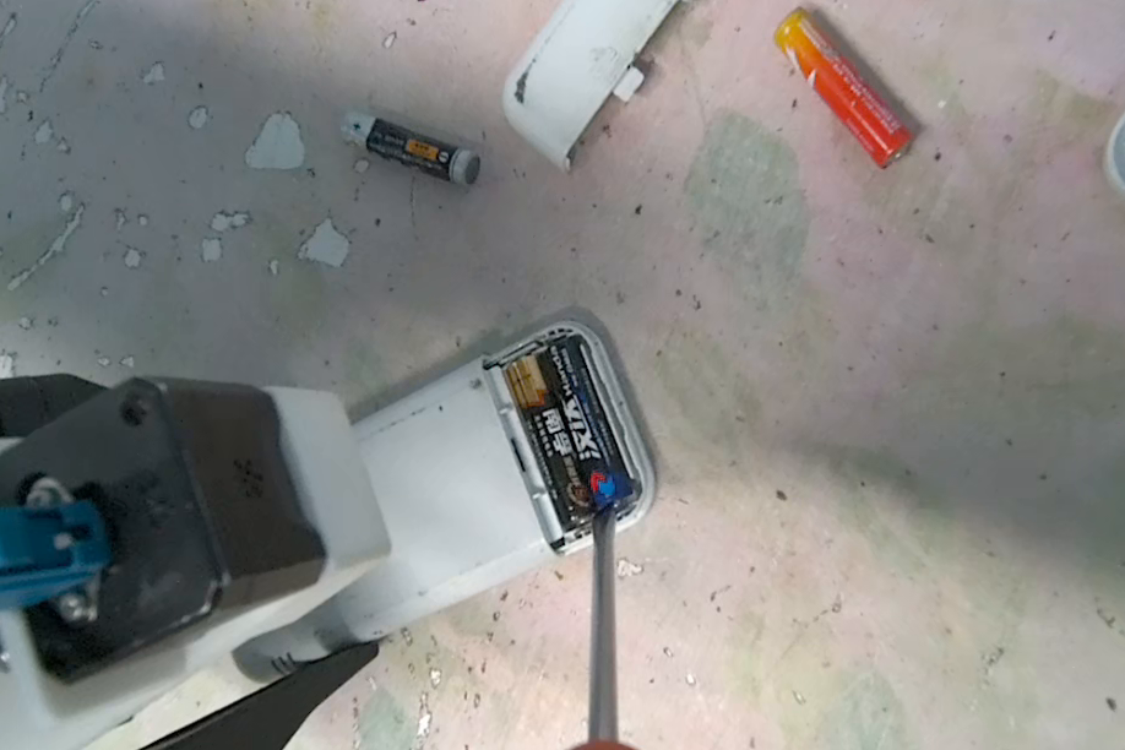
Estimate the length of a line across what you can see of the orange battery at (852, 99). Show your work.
Real size ≈ 4.3 cm
Endpoints: (784, 20), (900, 154)
Size in the image = sqrt((900 - 784)^2 + (154 - 20)^2) = 177 px
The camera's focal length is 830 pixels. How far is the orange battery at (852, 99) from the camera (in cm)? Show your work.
Distance from the camera = focal length * real size / size in the image = 830 * 4.3 / 177 = 20.2 cm
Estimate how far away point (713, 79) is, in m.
0.22
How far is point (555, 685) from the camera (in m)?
0.23
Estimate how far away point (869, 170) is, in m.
0.21
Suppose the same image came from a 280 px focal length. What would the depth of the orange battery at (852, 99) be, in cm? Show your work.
Distance from the camera = focal length * real size / size in the image = 280 * 4.3 / 177 = 6.8 cm
